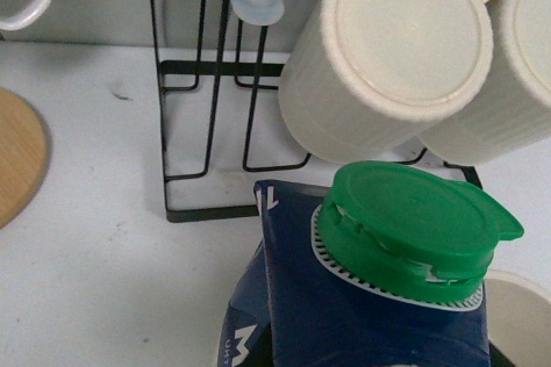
how far should the hand go to the side and up or down to be in front of the green cap at pixel x=414, y=223
a) right by 0.7 centimetres, up by 2.8 centimetres
b) right by 0.7 centimetres, down by 2.8 centimetres
a
